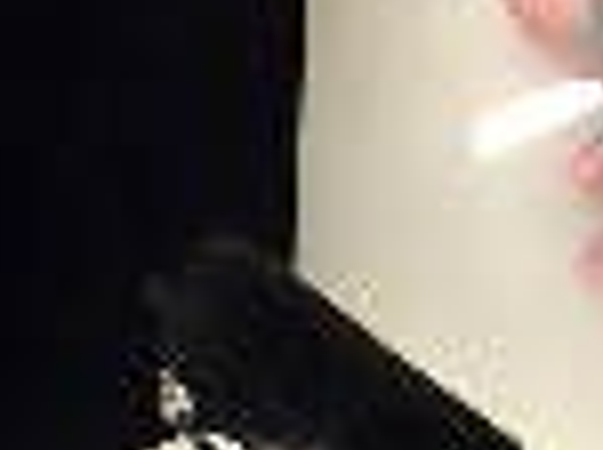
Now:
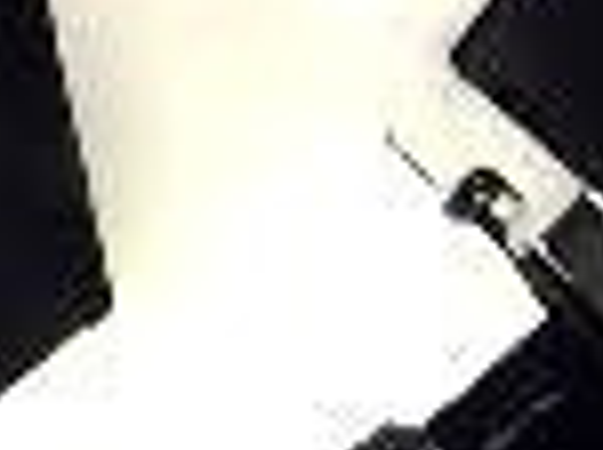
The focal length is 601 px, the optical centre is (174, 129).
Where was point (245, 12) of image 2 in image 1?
[436, 202]
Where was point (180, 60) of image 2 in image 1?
[384, 223]
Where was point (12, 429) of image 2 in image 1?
out of view
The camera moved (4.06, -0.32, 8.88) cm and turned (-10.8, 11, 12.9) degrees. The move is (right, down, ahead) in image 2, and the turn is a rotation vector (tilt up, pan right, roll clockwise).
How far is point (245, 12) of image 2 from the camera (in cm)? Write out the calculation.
Same point in image 1: (436, 202)
Lens distortion: too large to triangulate
Depth ≈ 16.2 cm
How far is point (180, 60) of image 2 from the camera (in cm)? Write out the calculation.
Same point in image 1: (384, 223)
Lens distortion: too large to triangulate
Depth ≈ 17.6 cm
